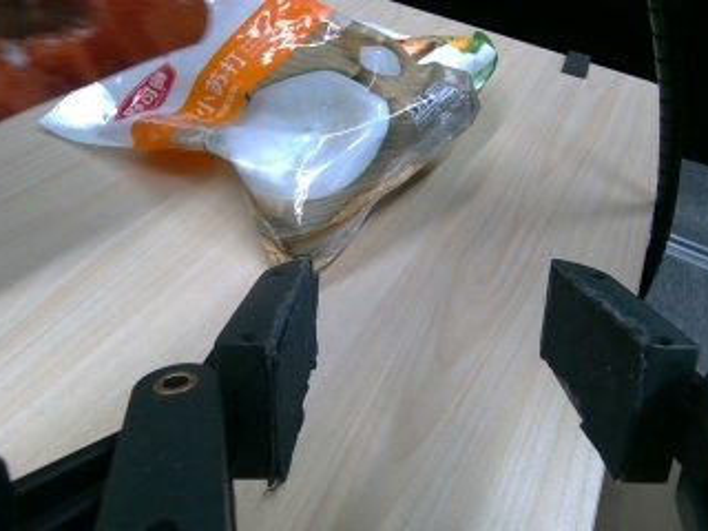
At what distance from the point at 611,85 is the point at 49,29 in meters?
0.391

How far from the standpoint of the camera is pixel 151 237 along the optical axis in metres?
0.233

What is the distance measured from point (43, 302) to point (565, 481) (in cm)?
21.5

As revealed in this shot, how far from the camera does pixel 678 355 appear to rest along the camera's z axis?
0.068 metres

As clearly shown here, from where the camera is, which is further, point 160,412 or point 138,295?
point 138,295

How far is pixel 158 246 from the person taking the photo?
229 millimetres

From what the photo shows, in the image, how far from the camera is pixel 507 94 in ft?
1.169

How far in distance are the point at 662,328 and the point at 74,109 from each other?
1.058 ft

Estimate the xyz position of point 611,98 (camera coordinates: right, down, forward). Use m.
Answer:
(0.205, -0.133, 0.366)

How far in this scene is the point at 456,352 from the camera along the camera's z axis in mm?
198

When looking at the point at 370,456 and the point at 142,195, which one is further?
the point at 142,195

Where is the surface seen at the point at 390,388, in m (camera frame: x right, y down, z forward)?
(0.014, 0.048, 0.186)

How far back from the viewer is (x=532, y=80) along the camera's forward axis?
37.5 cm

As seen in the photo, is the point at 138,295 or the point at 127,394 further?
the point at 138,295

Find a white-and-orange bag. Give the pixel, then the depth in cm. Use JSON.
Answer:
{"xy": [306, 133], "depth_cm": 22.9}

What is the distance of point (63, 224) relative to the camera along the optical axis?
0.772ft

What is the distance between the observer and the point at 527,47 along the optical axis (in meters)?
0.419

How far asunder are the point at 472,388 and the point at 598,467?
2.07 inches
